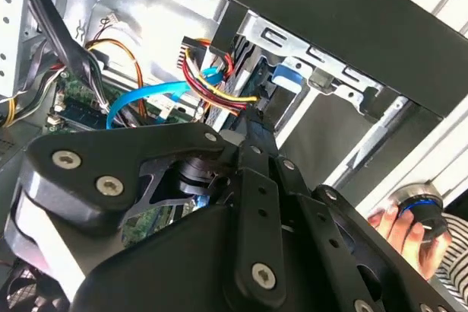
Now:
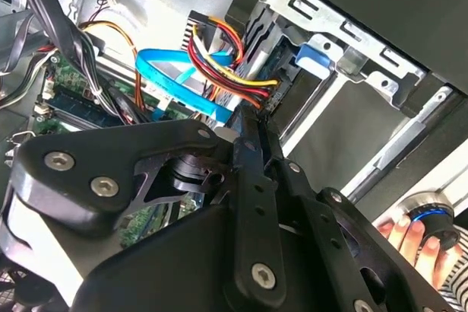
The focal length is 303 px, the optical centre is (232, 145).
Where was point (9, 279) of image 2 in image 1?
[30, 275]
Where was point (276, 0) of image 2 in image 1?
[251, 32]
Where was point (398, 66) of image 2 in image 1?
[359, 81]
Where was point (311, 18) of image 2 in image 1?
[281, 46]
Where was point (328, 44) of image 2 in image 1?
[299, 64]
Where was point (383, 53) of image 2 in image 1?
[344, 71]
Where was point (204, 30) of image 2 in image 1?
[195, 53]
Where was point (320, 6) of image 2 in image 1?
[287, 36]
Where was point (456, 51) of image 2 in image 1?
[405, 68]
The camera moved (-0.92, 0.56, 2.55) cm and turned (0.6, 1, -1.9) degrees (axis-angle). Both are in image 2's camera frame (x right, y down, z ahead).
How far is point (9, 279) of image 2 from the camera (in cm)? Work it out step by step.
In image 1: (30, 275)
Lens distortion: small
Corrected for the turn = (30, 275) rotated by (-0.6, -1, 1.9) degrees = (17, 273)
Disparity in x = 17 - 9 = 8 px, too small to triangulate
Depth by eye ≈ 32.4 cm
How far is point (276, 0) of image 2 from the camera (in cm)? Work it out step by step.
In image 1: (251, 32)
Lens distortion: small
Corrected for the turn = (251, 32) rotated by (-0.6, -1, 1.9) degrees = (249, 36)
Disparity in y = 36 - 0 = 36 px
Pixels from centre = 36 - 145 = -109 px
Depth = (focal length · move down - pixels from centre · move ahead) / disparity = (303 · 0.56 - (-109) · 2.55) / 36 = (169.68 - (-277.95)) / 36 = 447.63 / 36 = 12.4 cm
